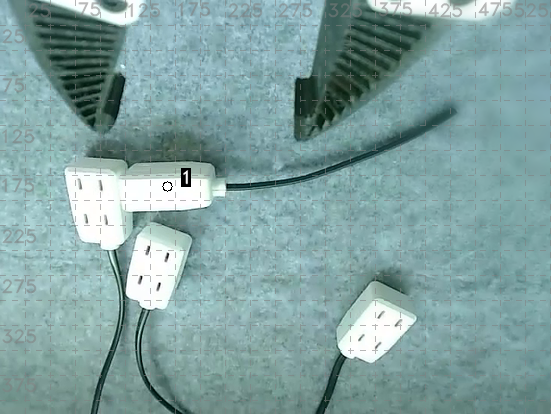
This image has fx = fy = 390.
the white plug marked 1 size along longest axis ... 2.2 in
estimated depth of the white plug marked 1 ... 8.2 in
